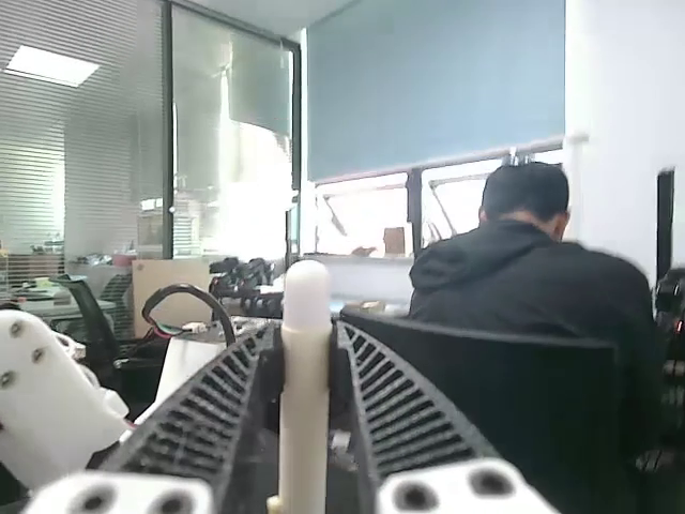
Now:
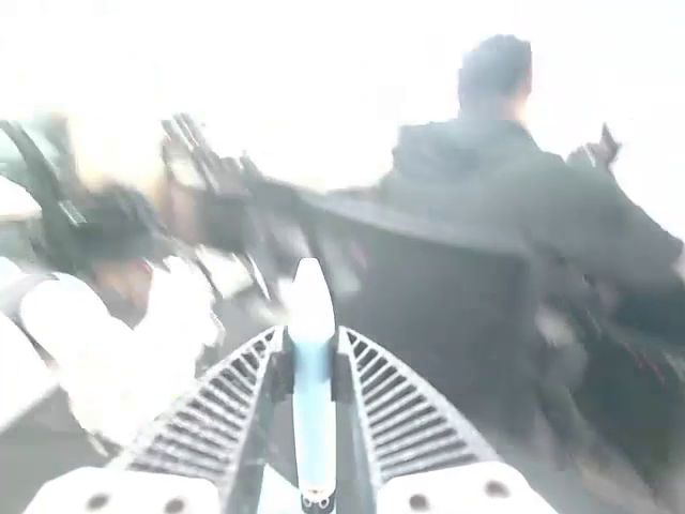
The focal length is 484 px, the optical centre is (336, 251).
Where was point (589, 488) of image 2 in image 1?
out of view
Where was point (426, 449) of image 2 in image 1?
on the gripper
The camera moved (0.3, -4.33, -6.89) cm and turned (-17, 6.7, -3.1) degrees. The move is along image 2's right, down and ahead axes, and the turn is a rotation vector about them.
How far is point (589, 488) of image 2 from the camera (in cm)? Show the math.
Match in image 1: out of view, so can't triangulate
Depth by eye ~ 49.4 cm
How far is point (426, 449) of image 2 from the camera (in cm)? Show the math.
Match in image 1: it moves with the camera, so can't triangulate
Depth by eye ~ 8.6 cm
